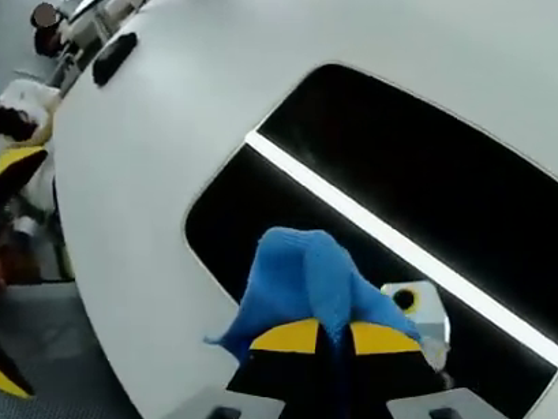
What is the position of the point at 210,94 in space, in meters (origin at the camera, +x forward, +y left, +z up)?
(0.231, 0.061, 0.097)

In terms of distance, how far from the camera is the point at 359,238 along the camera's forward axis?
5.47 inches

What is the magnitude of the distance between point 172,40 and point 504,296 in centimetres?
41.8

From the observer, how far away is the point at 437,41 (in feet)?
0.526

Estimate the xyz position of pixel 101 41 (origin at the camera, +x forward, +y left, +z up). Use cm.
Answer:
(144.6, 127.2, 109.0)

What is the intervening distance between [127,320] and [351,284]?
180 mm

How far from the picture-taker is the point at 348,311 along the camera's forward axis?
11.1 cm

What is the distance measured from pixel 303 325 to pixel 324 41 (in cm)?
20.4

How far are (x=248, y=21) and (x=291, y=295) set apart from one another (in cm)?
27.2

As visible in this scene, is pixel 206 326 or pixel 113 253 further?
pixel 113 253

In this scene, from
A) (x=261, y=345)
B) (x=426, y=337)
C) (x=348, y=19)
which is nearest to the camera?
(x=261, y=345)

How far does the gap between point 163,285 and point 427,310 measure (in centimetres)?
16.7

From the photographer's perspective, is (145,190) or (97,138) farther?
(97,138)

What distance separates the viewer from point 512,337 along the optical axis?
0.091m

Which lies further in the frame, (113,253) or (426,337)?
(113,253)

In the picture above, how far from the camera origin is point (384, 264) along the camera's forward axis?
0.130 m

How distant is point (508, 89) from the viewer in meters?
0.129

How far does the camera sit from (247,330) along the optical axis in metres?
0.123

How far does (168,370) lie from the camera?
0.167 m

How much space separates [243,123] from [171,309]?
0.140 m

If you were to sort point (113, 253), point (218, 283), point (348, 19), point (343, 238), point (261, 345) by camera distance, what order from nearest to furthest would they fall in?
point (261, 345) < point (343, 238) < point (218, 283) < point (348, 19) < point (113, 253)

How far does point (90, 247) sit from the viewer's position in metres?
0.242

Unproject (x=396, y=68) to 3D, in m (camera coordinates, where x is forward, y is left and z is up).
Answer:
(0.166, -0.077, 0.095)
